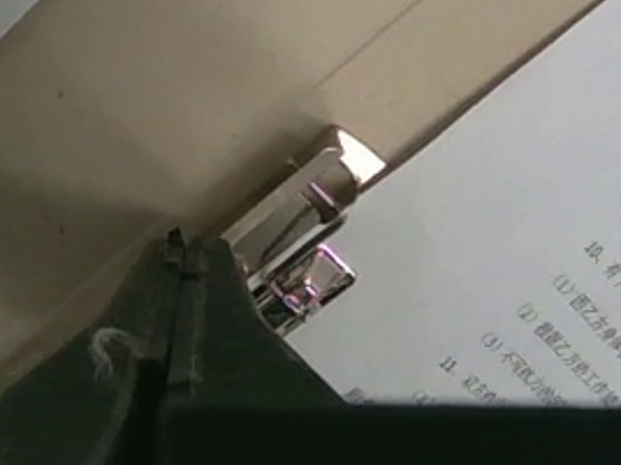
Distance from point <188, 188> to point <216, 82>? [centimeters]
1.9cm
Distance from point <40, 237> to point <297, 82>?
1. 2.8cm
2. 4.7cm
2
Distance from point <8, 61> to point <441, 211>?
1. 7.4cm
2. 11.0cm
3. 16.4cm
1
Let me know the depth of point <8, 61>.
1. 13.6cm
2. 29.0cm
1
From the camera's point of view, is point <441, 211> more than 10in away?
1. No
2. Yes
1
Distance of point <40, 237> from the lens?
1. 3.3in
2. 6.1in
2
